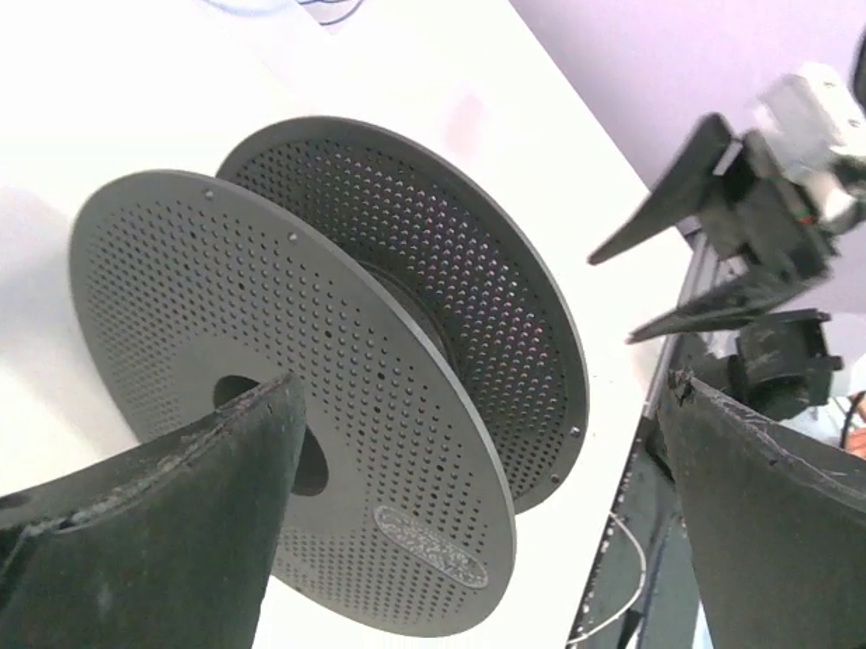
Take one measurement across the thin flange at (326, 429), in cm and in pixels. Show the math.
Actual size ≈ 18.4 cm
Edge pixels: (94, 195), (496, 601)
Apparent size = √((496 - 94)² + (601 - 195)²) = 571 px
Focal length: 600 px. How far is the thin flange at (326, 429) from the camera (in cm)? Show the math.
Depth = focal length × actual size / apparent size = 600 × 18.4 / 571 = 19.3 cm
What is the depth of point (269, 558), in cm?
12.5
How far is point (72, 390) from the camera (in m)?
0.27
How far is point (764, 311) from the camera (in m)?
0.35
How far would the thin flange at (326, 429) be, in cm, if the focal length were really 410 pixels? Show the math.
Depth = focal length × actual size / apparent size = 410 × 18.4 / 571 = 13.2 cm
